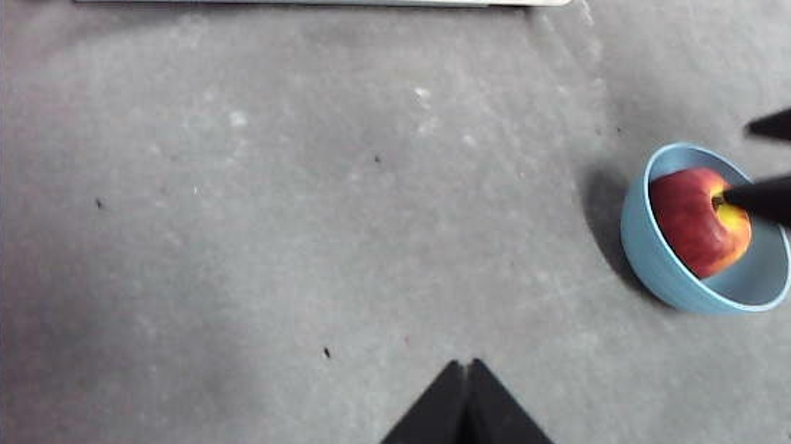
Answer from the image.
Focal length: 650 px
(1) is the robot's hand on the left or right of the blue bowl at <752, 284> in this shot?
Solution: Left.
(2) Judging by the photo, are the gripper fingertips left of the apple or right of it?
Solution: Left.
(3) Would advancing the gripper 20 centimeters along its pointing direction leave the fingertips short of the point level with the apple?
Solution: Yes.
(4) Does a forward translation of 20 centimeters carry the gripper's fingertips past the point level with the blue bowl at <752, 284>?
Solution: No.
